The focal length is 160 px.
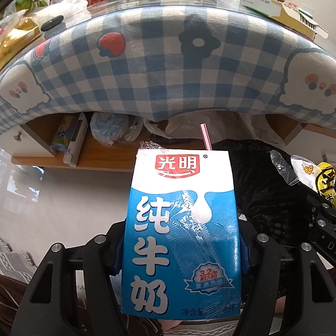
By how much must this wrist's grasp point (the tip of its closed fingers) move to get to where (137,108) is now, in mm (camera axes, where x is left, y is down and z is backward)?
(41, -94, -17)

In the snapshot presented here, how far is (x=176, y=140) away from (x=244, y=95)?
0.214 metres

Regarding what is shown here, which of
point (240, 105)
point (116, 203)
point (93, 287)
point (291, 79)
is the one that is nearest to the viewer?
point (93, 287)

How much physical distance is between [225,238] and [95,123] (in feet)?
1.168

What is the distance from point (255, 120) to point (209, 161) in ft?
0.729

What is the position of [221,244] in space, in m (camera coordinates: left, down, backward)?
(-0.027, 0.040, -0.073)

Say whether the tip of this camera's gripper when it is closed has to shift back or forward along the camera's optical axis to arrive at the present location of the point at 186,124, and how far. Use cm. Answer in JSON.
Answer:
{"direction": "forward", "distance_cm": 18.2}

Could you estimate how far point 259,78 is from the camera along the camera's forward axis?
105mm

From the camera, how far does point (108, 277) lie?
54 millimetres

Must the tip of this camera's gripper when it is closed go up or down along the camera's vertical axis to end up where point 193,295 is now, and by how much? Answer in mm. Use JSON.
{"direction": "down", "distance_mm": 26}

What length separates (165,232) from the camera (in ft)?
0.260

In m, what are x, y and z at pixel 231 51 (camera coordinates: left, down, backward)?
(-0.045, -0.087, -0.089)

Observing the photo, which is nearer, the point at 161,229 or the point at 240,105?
the point at 161,229

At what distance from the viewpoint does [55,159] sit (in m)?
0.374

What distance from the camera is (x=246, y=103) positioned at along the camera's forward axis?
0.454 feet

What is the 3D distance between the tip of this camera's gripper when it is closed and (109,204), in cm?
41.7

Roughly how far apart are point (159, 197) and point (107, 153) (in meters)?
0.320

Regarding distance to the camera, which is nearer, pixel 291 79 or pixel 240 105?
pixel 291 79

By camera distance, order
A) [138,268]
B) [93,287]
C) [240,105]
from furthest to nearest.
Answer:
1. [240,105]
2. [138,268]
3. [93,287]

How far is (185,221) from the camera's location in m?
0.082

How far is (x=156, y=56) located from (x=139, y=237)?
0.402ft

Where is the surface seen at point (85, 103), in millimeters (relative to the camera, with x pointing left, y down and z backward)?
(93, -70, -149)

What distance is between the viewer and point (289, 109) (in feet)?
0.421

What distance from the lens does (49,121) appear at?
32.9 centimetres

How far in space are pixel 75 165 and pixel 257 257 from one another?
412 millimetres

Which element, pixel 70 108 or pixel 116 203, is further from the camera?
pixel 116 203

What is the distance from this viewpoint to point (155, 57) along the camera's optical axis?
0.327 feet
